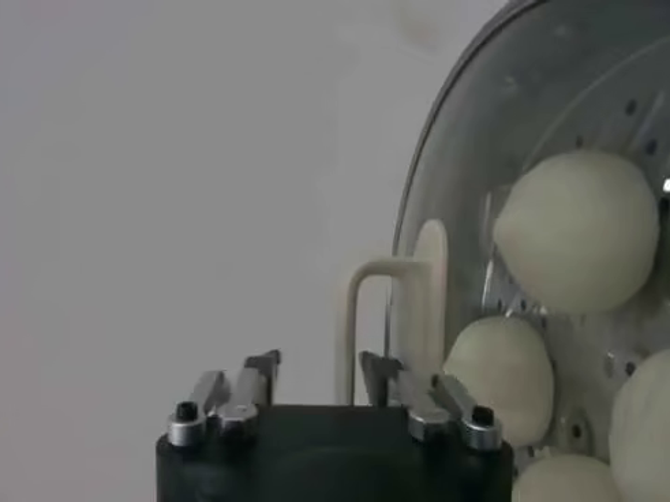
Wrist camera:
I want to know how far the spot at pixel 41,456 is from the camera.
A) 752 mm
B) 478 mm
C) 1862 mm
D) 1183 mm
B
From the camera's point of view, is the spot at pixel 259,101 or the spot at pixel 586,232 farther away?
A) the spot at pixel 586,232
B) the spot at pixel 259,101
B
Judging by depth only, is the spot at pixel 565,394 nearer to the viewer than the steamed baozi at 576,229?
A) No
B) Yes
A
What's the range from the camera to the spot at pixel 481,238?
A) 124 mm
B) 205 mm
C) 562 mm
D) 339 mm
D
